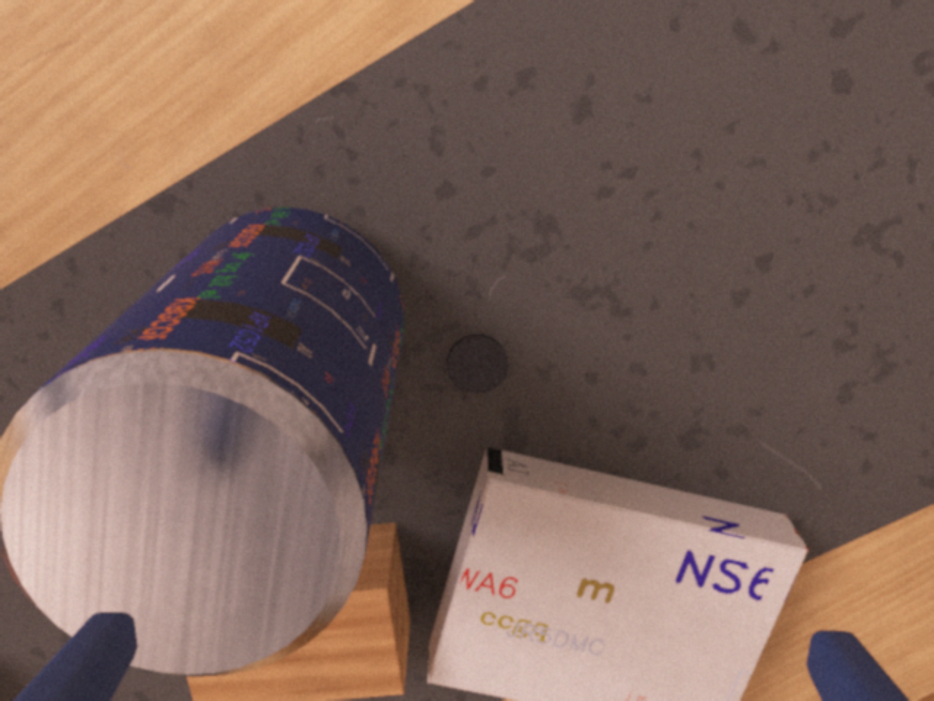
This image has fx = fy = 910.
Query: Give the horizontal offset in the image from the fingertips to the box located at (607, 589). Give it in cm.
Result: Approximately 4.0 cm to the right.
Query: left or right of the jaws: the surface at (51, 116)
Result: For the surface at (51, 116), it's left.
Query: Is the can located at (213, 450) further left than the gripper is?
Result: Yes
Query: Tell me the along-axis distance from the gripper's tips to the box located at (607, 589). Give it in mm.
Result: About 130 mm along the axis.
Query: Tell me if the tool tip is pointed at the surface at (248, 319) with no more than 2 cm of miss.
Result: No
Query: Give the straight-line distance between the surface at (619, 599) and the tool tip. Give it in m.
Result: The gap is 0.161 m.
